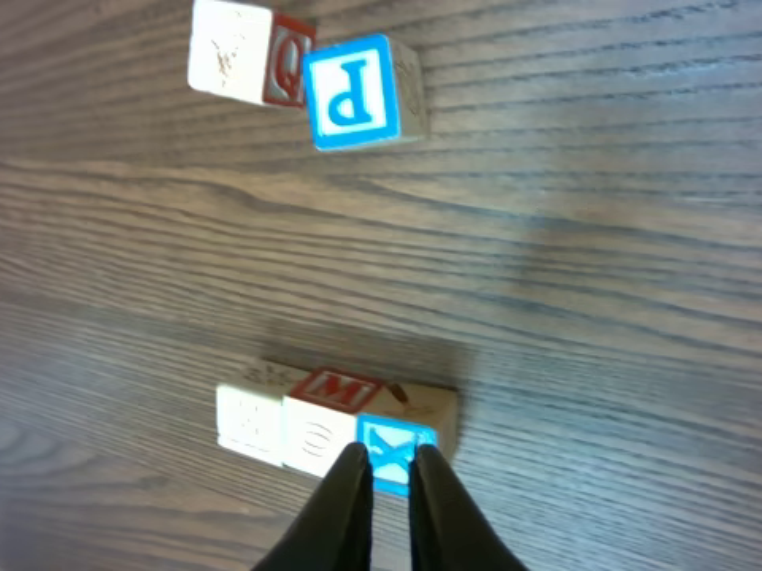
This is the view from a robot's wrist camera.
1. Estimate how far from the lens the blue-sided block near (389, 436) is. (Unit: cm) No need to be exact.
18
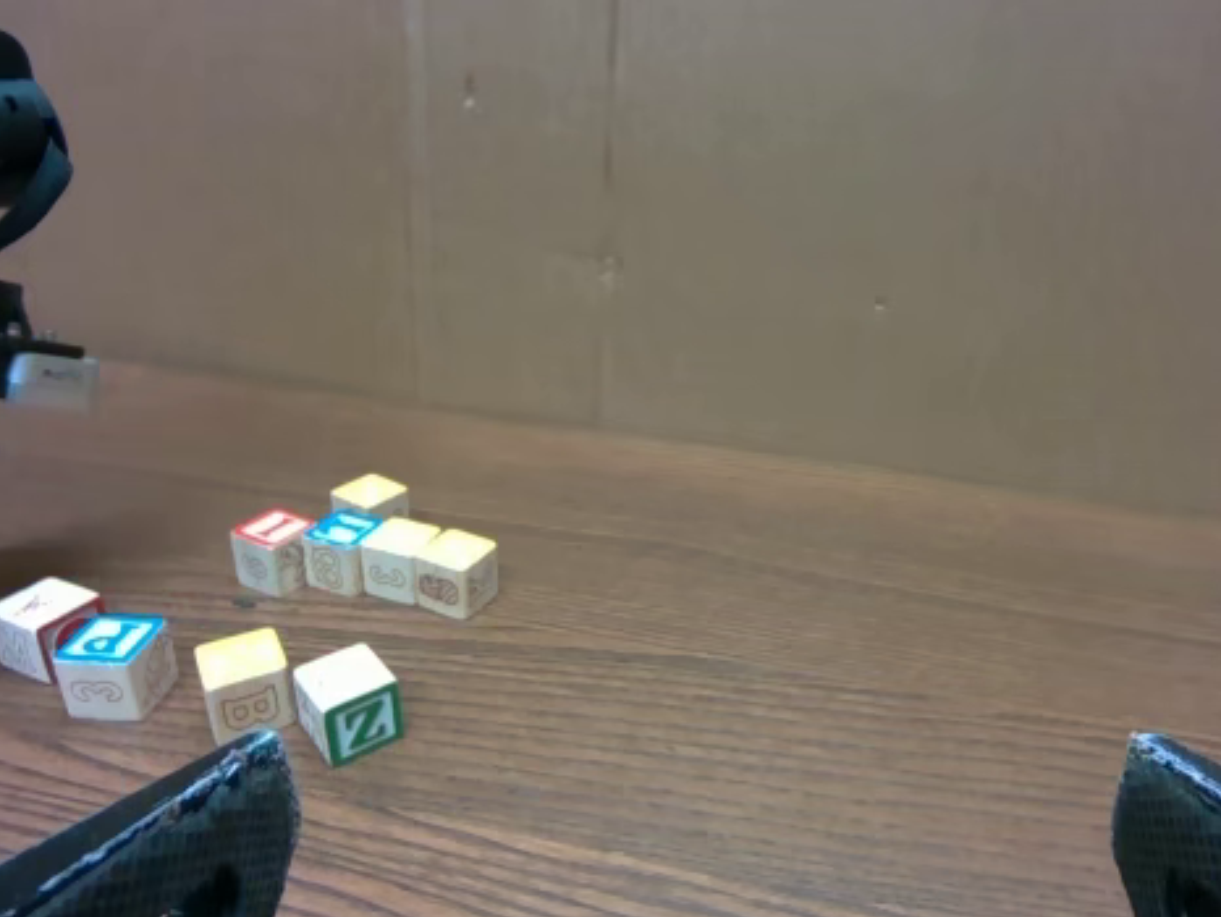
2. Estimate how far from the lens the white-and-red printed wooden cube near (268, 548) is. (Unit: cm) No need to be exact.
41
